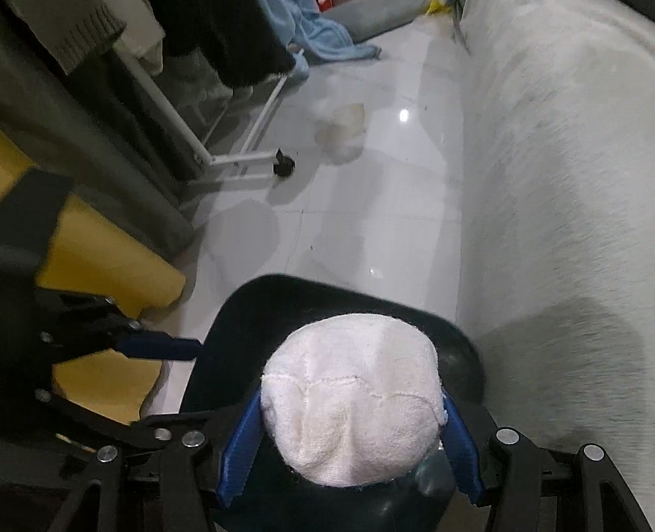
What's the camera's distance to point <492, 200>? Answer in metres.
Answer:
Somewhere near 0.202 m.
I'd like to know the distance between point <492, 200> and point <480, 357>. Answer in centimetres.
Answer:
~11.2 cm
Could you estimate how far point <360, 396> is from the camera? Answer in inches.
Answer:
I'd estimate 3.4 in.
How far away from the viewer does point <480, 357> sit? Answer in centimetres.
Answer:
Approximately 18.2 cm.
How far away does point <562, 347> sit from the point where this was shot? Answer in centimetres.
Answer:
About 8.9 cm.
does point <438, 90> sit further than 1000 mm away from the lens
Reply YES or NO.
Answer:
NO.
